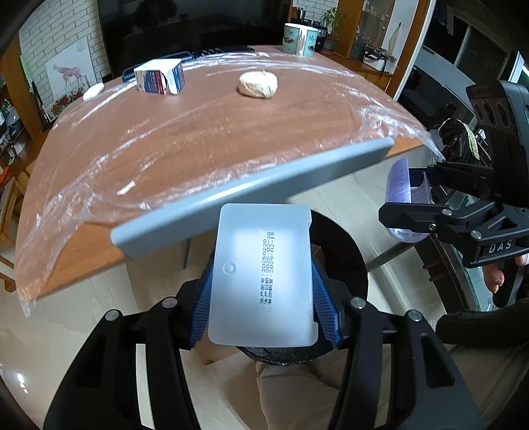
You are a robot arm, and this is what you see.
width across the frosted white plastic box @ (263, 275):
0.051 metres
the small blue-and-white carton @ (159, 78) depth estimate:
0.216 metres
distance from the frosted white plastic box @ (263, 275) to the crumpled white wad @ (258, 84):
0.232 metres
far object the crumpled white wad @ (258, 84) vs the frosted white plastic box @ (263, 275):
the crumpled white wad
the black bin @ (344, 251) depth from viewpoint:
0.307 metres
